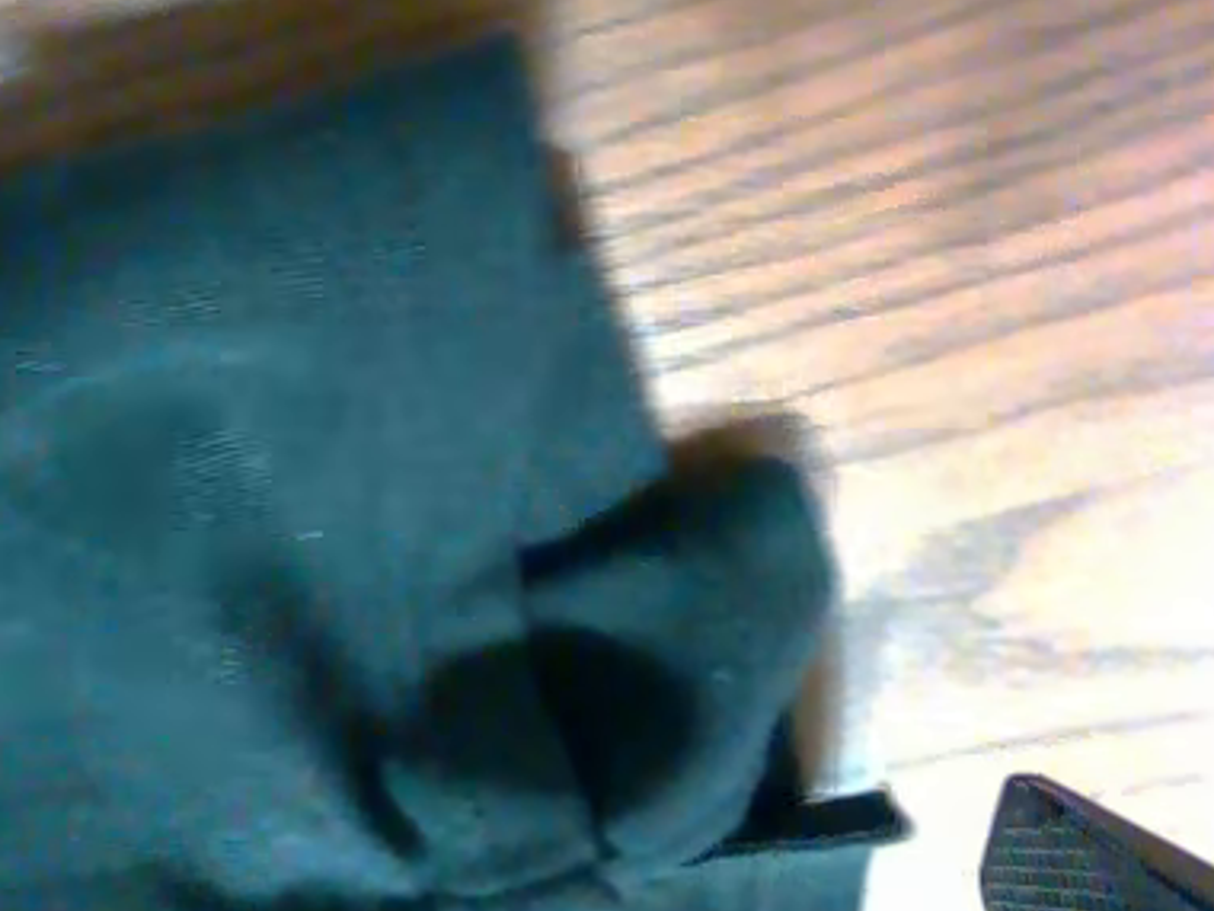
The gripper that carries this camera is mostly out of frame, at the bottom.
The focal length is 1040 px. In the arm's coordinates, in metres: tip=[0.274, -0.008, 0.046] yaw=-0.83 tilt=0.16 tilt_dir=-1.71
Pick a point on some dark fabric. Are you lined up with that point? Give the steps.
Dark fabric: pixel (97, 493)
Where the gripper would land: (426, 529)
Error right in the picture ≈ -0.042 m
Error up in the picture ≈ 0.009 m
Picture right, in the arm's axes = (cos(yaw), sin(yaw)) = (cos(-0.83), sin(-0.83)) = (0.675, -0.738)
Picture up, in the arm's axes = (-sin(yaw), cos(yaw)) = (0.738, 0.675)
Move = error right · picture right + error up · picture up = -0.042 · (0.675, -0.738) + 0.009 · (0.738, 0.675) = (-0.022, 0.037) m
Target = tip + move = (0.274, -0.008) + (-0.022, 0.037) = (0.252, 0.029) m
Distance to move = √((-0.022)² + 0.037²) = 0.043 m
Lined up (within 0.02 m)? 0.043 ≥ 0.02, so no
